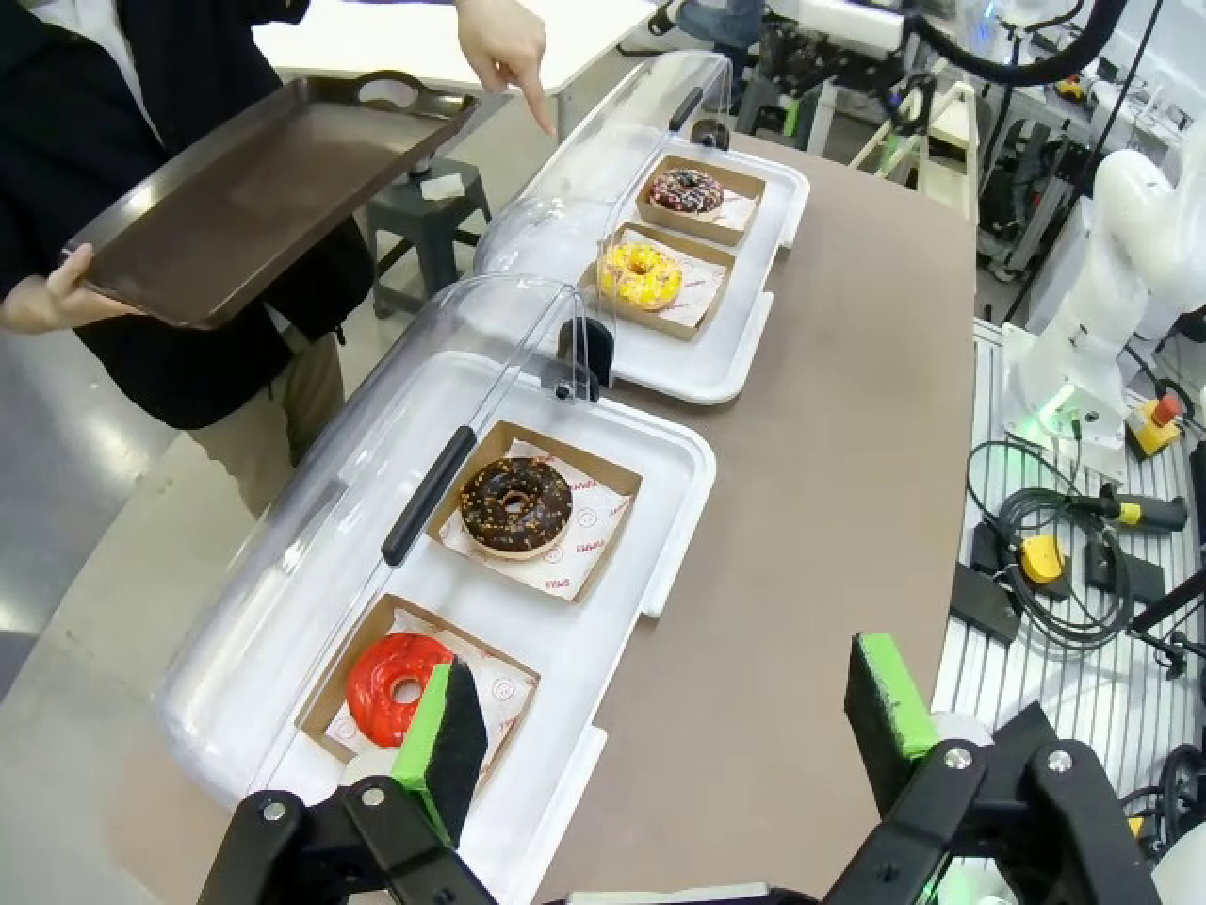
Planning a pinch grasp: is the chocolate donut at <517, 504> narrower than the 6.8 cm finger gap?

No.

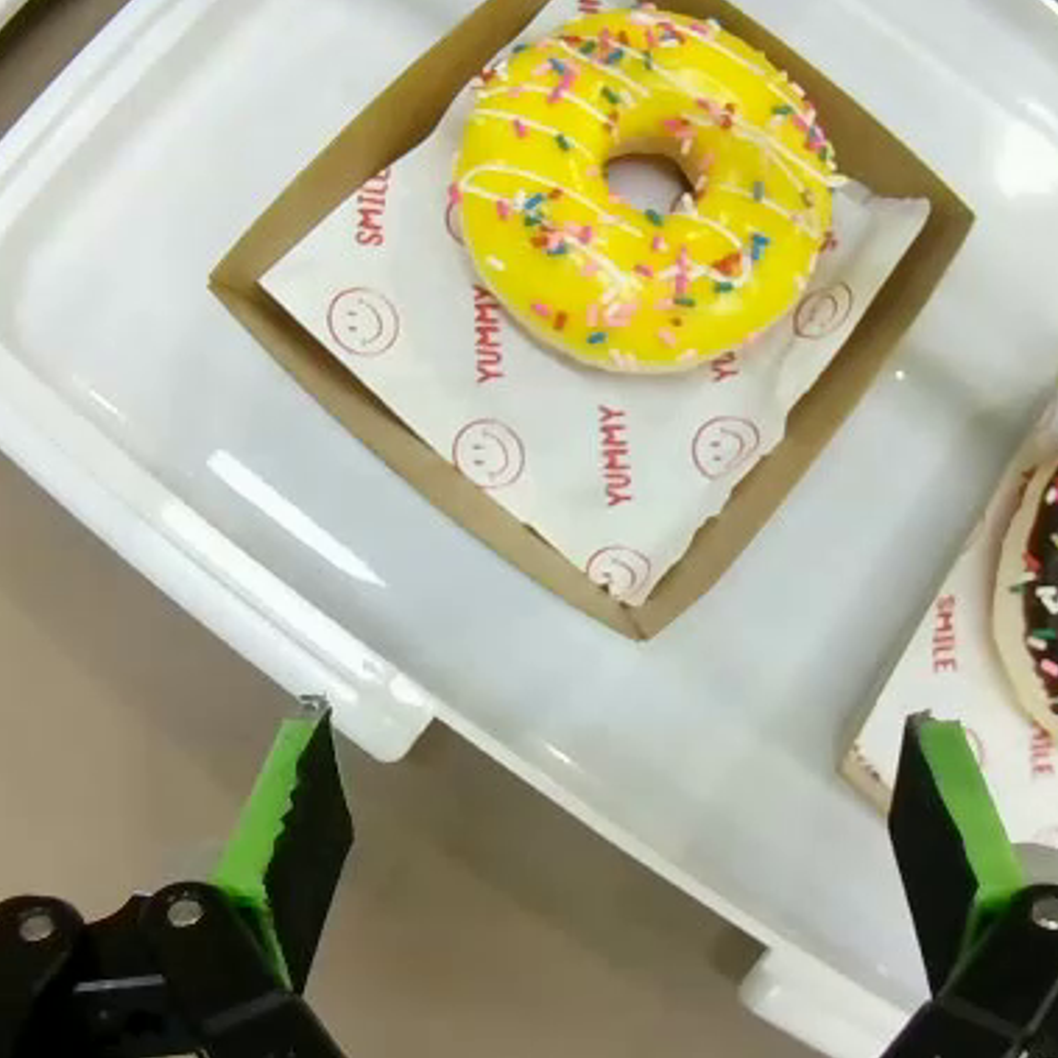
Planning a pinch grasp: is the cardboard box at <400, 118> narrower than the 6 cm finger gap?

No.

